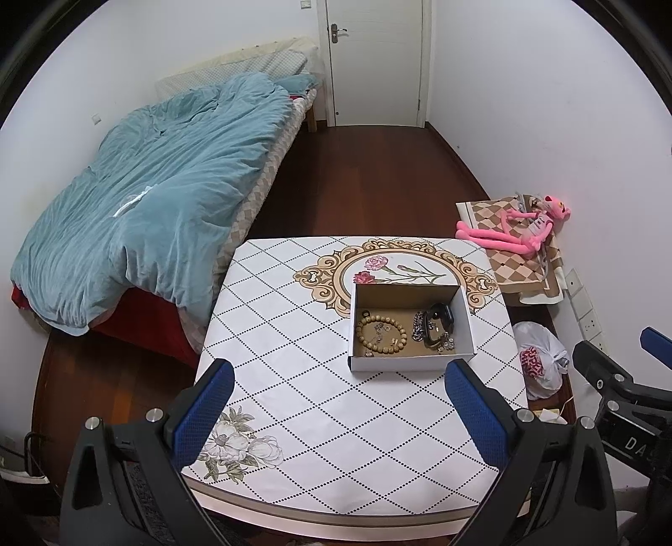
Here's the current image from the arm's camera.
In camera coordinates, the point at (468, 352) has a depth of 333 mm.
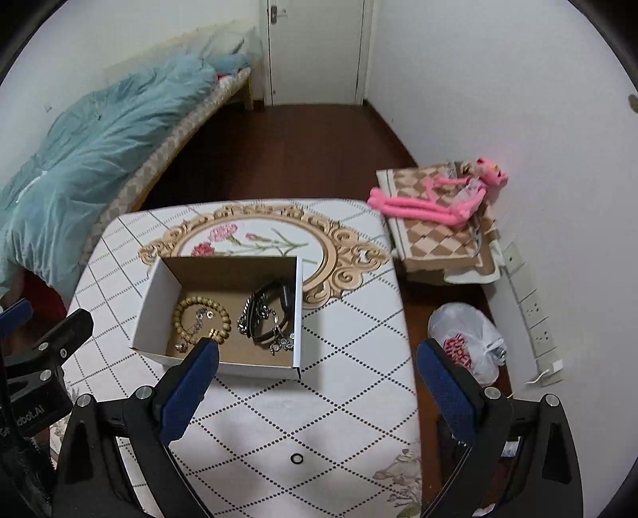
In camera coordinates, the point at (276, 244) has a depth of 358 mm.
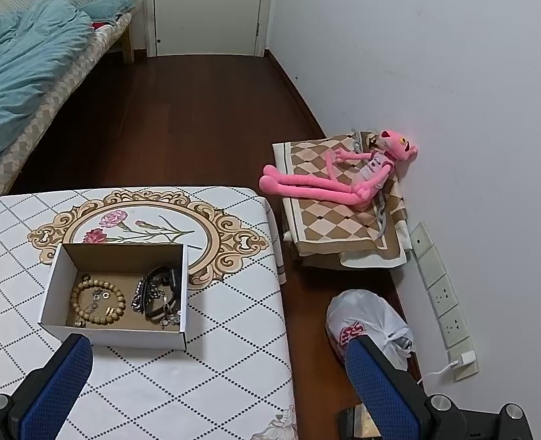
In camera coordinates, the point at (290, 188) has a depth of 898 mm.
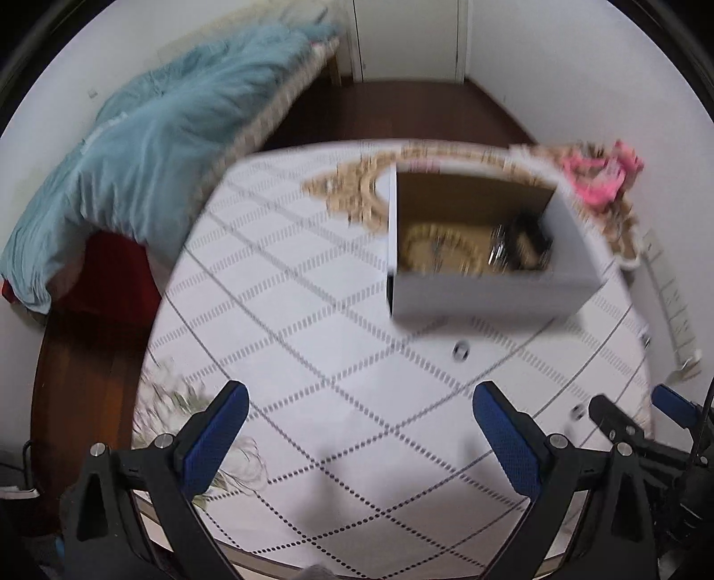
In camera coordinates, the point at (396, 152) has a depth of 351 mm.
